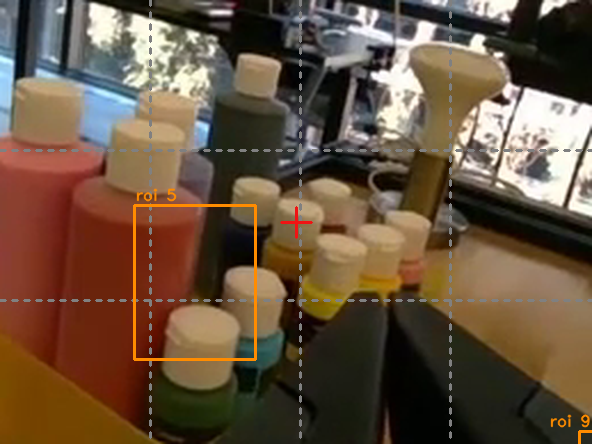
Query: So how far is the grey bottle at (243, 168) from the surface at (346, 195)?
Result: 2.7 inches
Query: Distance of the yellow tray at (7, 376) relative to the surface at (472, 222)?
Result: 21.8 inches
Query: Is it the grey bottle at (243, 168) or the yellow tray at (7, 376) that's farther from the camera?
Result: the grey bottle
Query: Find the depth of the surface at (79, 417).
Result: 11.5 inches
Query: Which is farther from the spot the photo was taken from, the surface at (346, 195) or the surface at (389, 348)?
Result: the surface at (346, 195)
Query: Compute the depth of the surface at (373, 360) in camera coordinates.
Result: 3.2 inches
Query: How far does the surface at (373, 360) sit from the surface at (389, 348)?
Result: 0.3 inches
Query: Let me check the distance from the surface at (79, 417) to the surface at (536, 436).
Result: 10.1 inches
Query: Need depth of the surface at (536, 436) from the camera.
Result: 2.6 inches
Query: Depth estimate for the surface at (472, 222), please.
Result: 30.4 inches
